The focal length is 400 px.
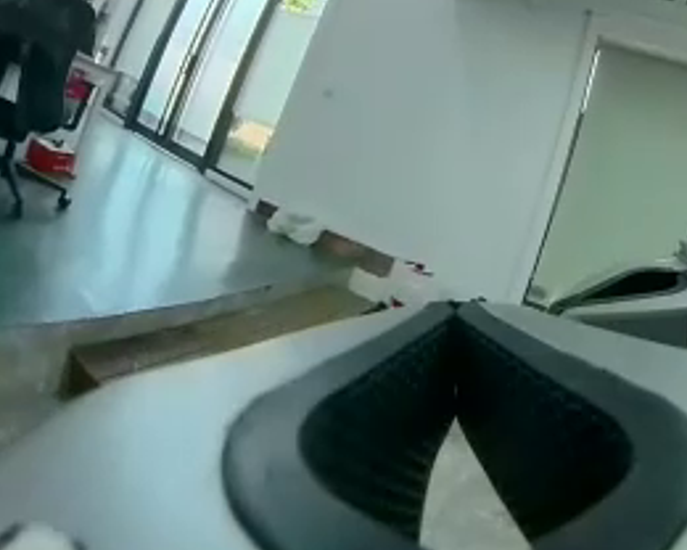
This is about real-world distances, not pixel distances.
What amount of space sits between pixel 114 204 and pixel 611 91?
341.0 centimetres

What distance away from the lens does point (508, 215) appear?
258.7 cm

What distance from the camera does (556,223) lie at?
2578mm

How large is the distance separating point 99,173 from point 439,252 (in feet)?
8.268

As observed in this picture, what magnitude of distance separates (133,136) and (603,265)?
500.4cm

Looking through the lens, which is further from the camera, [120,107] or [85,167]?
[120,107]

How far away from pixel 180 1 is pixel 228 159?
7.477 feet

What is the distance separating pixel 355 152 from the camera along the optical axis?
306.3cm

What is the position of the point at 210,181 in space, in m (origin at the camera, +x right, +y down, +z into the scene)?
(-1.373, -0.875, 4.086)

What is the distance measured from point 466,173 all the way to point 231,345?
186.9cm

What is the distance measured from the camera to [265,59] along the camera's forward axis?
3.774m

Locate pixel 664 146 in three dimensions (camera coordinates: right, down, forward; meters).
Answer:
(2.222, -0.735, 2.122)

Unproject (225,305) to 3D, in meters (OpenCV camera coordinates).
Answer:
(-0.538, 0.152, 1.974)

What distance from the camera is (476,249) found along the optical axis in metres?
2.728

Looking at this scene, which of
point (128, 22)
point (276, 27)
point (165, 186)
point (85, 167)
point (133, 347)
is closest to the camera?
point (133, 347)

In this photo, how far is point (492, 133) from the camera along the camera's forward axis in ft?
8.303

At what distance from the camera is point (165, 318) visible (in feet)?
5.478

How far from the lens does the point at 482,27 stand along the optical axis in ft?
7.910

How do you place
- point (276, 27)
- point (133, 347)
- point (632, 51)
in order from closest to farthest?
point (133, 347), point (632, 51), point (276, 27)

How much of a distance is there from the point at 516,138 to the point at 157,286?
2.291 metres

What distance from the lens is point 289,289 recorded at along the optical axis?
7.891 ft

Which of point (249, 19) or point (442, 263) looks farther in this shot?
point (249, 19)
